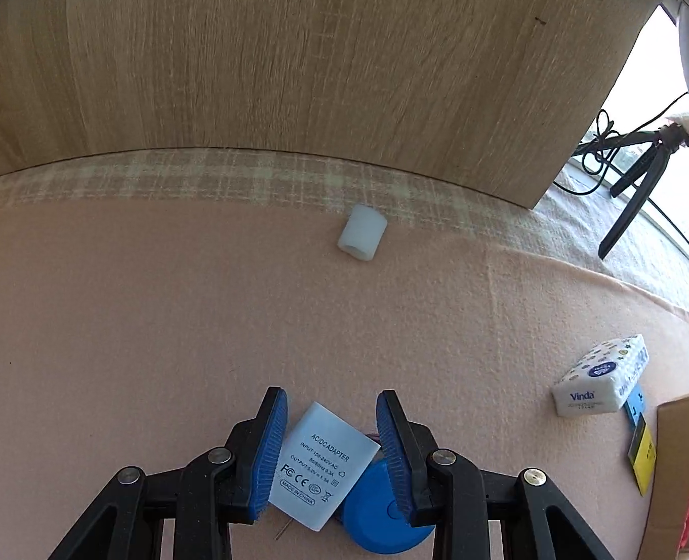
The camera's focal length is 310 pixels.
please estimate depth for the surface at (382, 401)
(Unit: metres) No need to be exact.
0.11 metres.
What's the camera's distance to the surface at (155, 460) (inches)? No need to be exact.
4 inches.
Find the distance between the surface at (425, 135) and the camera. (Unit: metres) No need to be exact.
0.19 metres.
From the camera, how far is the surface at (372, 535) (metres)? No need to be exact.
0.10 metres.
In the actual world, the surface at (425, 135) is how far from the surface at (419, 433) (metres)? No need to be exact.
0.19 metres.
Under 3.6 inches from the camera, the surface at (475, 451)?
No.
